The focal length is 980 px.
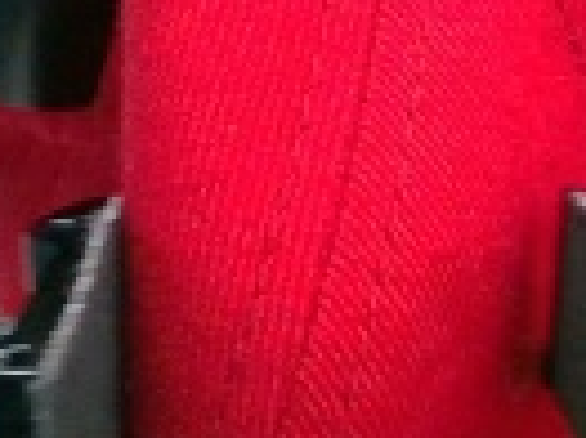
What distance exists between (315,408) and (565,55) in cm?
5.0

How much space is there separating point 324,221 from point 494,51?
0.028 metres

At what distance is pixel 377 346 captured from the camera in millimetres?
97

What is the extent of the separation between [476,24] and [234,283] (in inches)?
1.52

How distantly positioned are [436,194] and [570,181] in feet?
0.066

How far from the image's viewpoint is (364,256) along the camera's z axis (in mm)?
98

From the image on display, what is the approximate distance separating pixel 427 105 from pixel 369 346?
0.026 meters

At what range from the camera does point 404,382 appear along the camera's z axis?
3.85 inches

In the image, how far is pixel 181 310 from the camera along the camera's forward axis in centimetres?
9.7

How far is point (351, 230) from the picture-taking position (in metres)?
0.098

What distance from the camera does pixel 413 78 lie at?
0.336 ft

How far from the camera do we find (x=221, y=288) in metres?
0.096

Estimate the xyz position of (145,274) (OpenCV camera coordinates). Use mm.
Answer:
(-15, 6, 98)

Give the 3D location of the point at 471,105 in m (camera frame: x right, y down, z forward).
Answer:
(0.019, -0.012, 0.104)

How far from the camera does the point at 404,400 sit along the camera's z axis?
3.86 inches

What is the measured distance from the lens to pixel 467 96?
10.4 centimetres

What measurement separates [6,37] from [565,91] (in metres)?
0.063

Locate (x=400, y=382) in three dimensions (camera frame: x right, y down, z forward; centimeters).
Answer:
(1.1, 1.6, 9.8)
